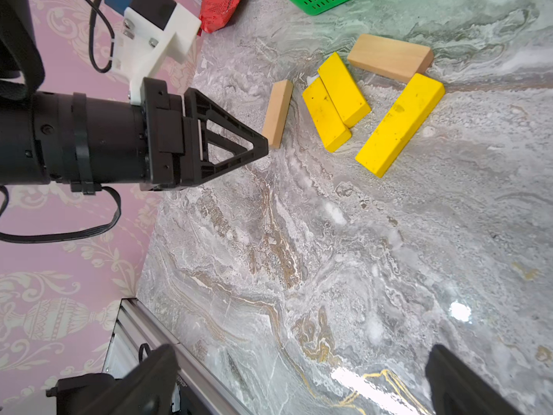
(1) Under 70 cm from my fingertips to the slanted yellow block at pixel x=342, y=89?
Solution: yes
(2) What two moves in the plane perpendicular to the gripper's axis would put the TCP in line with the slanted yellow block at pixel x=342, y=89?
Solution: right: 4.8 cm / up: 7.3 cm
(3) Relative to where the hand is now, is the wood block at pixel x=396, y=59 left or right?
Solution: right
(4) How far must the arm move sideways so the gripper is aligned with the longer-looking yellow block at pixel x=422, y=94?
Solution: right: 10.9 cm
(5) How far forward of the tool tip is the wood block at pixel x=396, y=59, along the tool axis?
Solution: 23.0 cm
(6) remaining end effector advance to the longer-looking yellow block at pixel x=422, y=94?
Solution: 18.9 cm
